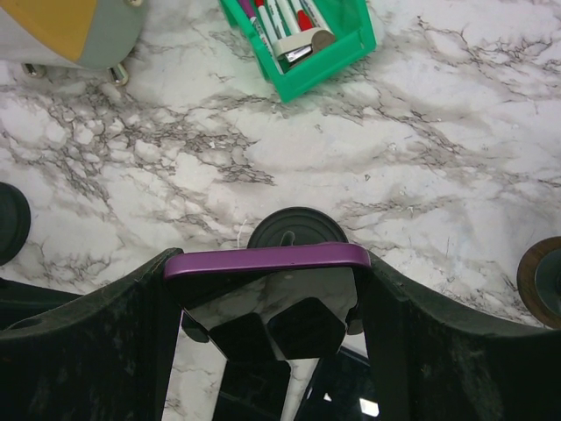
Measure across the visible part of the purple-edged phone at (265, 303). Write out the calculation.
Real size ≈ 6.9 cm
Edges: (185, 310), (357, 297)
Size in pixels = √((357 − 185)² + (310 − 297)²) = 172 px
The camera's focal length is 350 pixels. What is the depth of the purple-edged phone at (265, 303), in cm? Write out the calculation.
Depth = focal length × real size / size in pixels = 350 × 6.9 / 172 = 14.0 cm
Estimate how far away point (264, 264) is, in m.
0.116
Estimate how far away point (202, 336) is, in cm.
16.1
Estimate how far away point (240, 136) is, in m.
0.409
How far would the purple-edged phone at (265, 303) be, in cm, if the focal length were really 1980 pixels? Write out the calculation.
Depth = focal length × real size / size in pixels = 1980 × 6.9 / 172 = 79.4 cm
